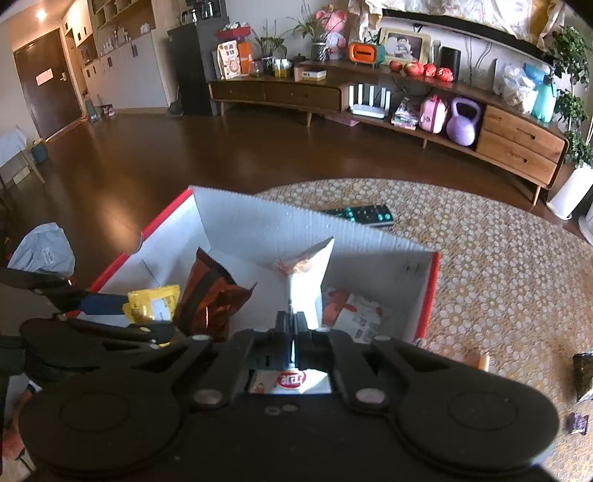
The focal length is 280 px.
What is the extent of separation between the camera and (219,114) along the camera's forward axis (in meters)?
2.122

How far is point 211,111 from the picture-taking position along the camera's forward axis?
2.082m

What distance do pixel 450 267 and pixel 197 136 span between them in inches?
80.30

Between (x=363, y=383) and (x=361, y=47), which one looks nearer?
(x=363, y=383)

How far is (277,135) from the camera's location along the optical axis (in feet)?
5.691

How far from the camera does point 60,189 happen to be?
1745mm

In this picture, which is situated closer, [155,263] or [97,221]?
[155,263]

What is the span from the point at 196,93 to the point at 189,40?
516 millimetres

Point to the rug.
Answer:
[500,278]

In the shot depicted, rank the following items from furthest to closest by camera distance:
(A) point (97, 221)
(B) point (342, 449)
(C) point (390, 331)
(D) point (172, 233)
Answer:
(A) point (97, 221), (D) point (172, 233), (C) point (390, 331), (B) point (342, 449)

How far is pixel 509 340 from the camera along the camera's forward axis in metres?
0.244

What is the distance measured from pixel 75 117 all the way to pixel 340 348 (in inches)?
219.63

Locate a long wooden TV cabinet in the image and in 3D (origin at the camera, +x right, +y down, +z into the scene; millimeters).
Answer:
(408, 108), at (681, -838, 1341)

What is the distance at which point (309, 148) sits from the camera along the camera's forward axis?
62.34 inches

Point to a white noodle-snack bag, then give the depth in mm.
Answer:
(308, 274), 153 mm

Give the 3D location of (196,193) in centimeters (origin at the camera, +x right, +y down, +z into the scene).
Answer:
(-11.1, -6.9, 30.7)

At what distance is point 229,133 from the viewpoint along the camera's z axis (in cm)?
184.5

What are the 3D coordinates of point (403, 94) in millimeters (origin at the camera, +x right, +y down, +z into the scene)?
(703, -983, 1414)

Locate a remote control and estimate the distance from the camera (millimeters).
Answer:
(363, 215), 381 millimeters

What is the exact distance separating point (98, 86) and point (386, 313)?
183.42 inches

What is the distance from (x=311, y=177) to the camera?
4.532ft
